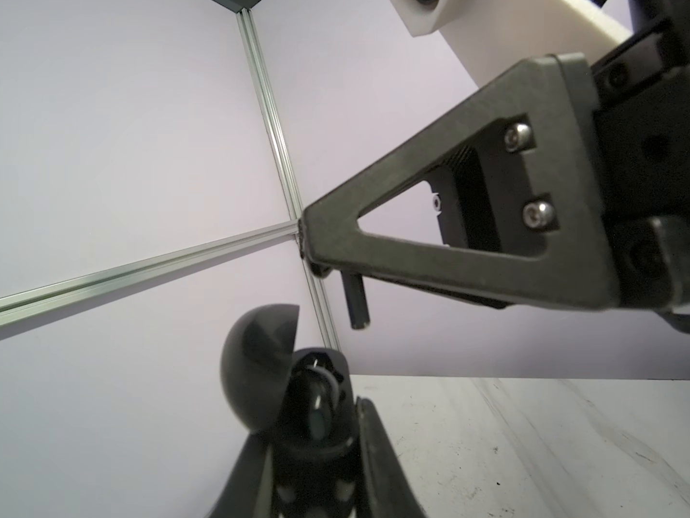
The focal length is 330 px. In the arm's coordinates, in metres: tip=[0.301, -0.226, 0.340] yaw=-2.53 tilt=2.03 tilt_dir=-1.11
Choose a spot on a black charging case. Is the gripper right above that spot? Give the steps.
Black charging case: pixel (260, 365)
Going straight down, the gripper lands at: (320, 418)
Gap right in the image ≈ -0.009 m
Gap up in the image ≈ -0.013 m (as if seen from straight overhead; perspective puts the point's pixel above the landing spot)
Image right, in the arm's axes = (cos(yaw), sin(yaw)) = (cos(-2.53), sin(-2.53)) = (-0.819, -0.574)
Image up, in the arm's axes = (-sin(yaw), cos(yaw)) = (0.574, -0.819)
Move = gap right · image right + gap up · image up = -0.009 · (-0.819, -0.574) + (-0.013) · (0.574, -0.819) = (0.000, 0.016) m
New position = tip + move = (0.301, -0.226) + (0.000, 0.016) = (0.301, -0.210) m
Distance to move = √(0.000² + 0.016²) = 0.016 m
Lined up (within 0.02 m)? 0.016 < 0.02, so yes
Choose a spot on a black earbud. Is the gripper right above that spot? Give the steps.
Black earbud: pixel (357, 299)
Going straight down, the gripper lands at: (320, 418)
Gap right in the image ≈ 0.020 m
Gap up in the image ≈ 0.002 m
Image right, in the arm's axes = (cos(yaw), sin(yaw)) = (cos(-2.53), sin(-2.53)) = (-0.819, -0.574)
Image up, in the arm's axes = (-sin(yaw), cos(yaw)) = (0.574, -0.819)
Move = gap right · image right + gap up · image up = 0.020 · (-0.819, -0.574) + 0.002 · (0.574, -0.819) = (-0.015, -0.013) m
New position = tip + move = (0.301, -0.226) + (-0.015, -0.013) = (0.286, -0.239) m
Distance to move = √((-0.015)² + (-0.013)²) = 0.01985 m
Lined up (within 0.02 m)? 0.01985 < 0.02, so yes
